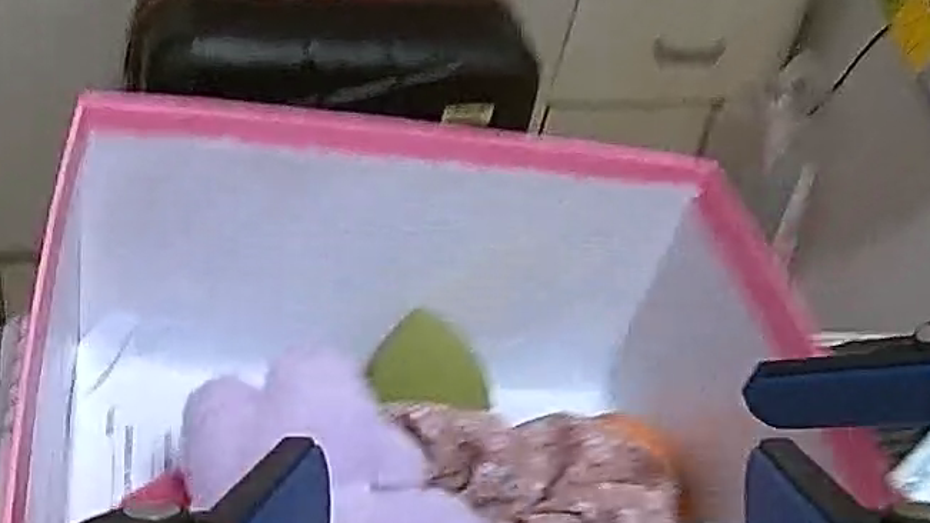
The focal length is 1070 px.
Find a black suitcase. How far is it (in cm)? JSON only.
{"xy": [246, 35], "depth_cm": 84.5}
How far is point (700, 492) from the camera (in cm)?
33.7
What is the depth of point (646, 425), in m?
0.349
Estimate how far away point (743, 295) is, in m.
0.326
